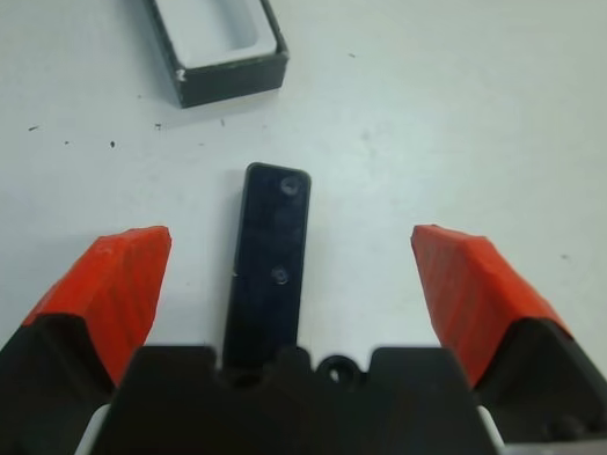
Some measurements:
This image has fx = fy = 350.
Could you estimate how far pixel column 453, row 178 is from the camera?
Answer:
Roughly 0.184 m
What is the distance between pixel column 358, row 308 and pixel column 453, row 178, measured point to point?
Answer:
Roughly 0.085 m
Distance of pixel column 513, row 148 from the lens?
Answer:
Roughly 0.198 m
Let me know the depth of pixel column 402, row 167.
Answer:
Roughly 0.179 m
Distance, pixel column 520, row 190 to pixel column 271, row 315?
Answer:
Roughly 0.153 m
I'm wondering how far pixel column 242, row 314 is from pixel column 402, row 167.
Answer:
Roughly 0.109 m
